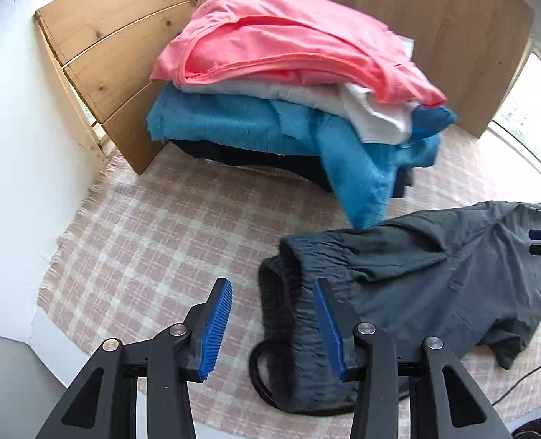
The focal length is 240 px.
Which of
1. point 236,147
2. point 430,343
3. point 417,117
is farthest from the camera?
point 236,147

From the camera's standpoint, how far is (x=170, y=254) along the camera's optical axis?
9.83 inches

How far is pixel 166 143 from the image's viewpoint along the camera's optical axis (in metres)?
0.33

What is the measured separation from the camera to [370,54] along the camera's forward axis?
0.16 m

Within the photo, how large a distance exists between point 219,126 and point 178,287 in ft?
0.58

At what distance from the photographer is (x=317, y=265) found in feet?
0.61

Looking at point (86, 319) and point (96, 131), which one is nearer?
point (86, 319)

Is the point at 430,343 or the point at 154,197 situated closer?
the point at 430,343

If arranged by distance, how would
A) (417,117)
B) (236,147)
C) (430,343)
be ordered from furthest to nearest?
(236,147)
(417,117)
(430,343)

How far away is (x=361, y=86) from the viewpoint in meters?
0.16

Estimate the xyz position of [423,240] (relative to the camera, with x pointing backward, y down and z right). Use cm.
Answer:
(-21.4, 2.3, 16.4)

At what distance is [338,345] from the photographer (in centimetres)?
6.8

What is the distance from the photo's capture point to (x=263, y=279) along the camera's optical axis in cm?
23.0

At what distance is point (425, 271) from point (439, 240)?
3.9cm

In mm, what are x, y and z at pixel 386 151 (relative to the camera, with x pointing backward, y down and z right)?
(-182, -59, 101)

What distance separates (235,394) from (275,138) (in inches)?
10.16

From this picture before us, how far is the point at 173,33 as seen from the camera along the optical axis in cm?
25.1

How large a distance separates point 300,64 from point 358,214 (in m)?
0.14

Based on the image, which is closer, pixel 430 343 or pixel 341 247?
pixel 430 343

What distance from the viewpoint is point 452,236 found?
0.713 feet

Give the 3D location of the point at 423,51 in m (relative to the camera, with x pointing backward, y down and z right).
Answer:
(-0.313, -0.344, 0.313)

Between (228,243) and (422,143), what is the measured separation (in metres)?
0.24

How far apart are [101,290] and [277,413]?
240 mm
